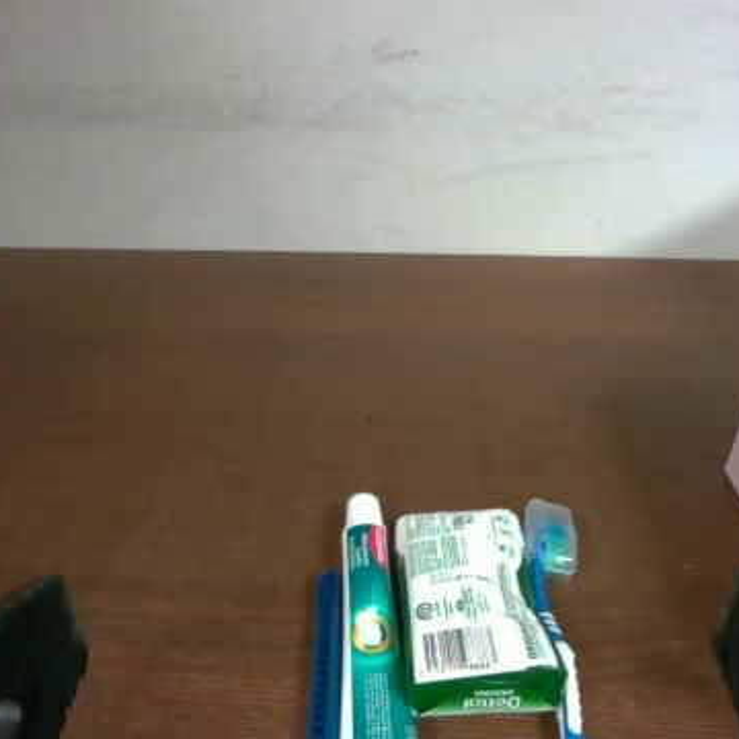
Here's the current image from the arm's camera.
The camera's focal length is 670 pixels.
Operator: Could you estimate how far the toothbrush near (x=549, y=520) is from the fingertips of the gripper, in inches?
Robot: 9.4
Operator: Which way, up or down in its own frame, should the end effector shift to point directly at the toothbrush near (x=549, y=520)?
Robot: down
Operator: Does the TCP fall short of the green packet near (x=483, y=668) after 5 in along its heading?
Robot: no
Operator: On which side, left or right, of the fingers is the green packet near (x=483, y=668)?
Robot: right
